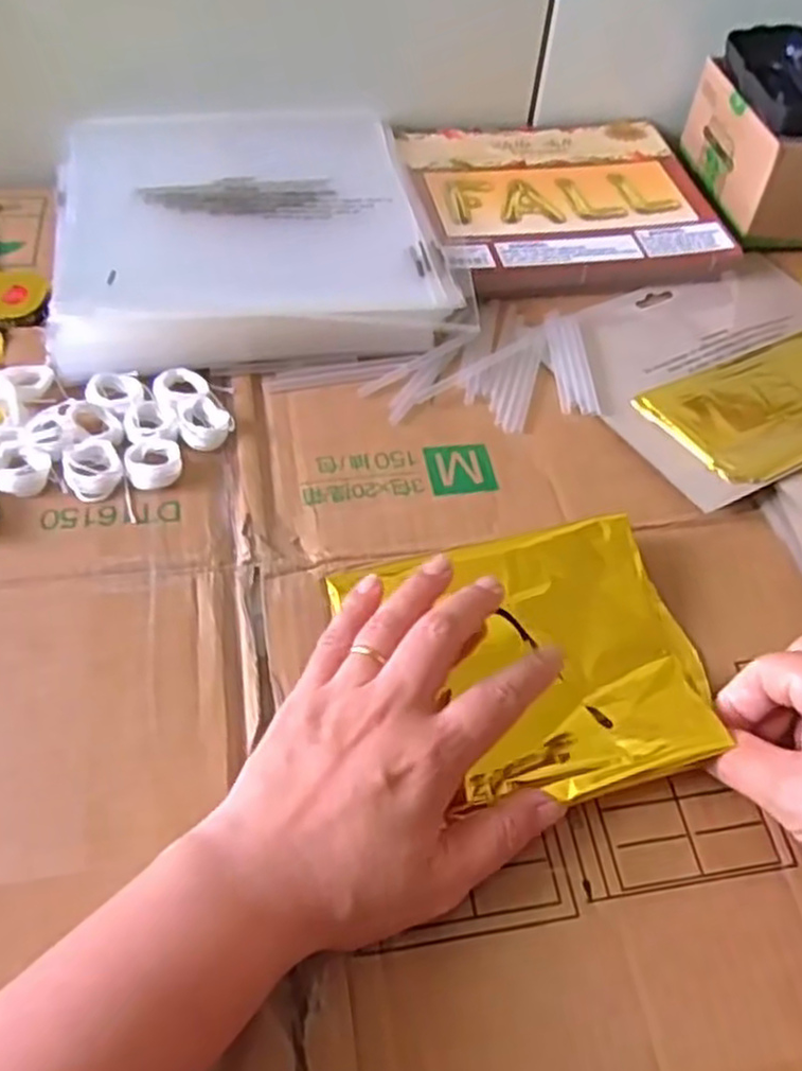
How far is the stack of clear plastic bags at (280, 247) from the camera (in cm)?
51.3
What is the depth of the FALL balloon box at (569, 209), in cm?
56.4
